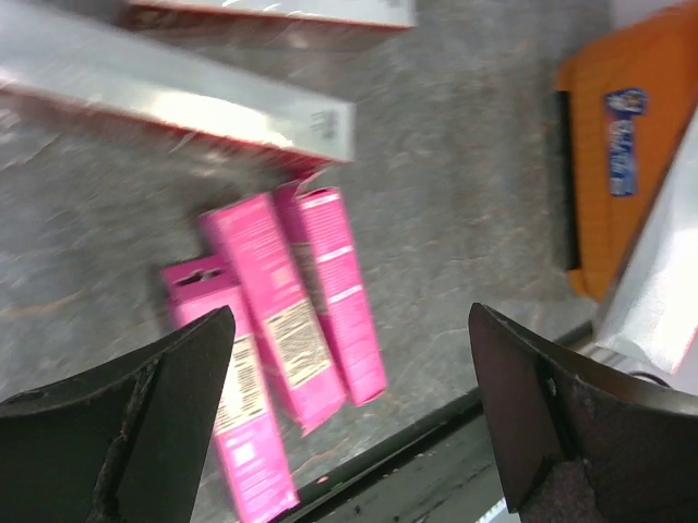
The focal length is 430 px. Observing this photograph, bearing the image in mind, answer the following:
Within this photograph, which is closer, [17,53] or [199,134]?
[17,53]

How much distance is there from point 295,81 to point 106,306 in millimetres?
203

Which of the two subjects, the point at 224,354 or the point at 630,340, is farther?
the point at 630,340

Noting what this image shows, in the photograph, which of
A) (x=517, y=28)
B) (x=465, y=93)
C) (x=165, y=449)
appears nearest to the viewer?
(x=165, y=449)

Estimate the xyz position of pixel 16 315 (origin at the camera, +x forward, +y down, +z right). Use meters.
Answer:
(0.223, 0.028, -0.178)

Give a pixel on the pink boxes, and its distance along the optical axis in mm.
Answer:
(271, 316), 276 mm

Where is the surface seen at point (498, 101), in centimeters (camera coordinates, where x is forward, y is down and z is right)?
(47.3, -18.0, 16.0)

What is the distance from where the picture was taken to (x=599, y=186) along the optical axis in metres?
0.515

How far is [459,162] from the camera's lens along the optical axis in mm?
435

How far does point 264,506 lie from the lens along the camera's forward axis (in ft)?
0.908

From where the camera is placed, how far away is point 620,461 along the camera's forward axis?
0.212ft

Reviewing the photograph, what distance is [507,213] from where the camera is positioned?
489 millimetres

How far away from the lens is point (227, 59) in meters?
0.286

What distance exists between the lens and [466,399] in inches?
18.07

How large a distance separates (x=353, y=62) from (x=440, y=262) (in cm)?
19.8

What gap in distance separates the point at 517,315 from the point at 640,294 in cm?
29.7

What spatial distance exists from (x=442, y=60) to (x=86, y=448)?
17.15 inches

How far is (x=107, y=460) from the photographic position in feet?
0.240
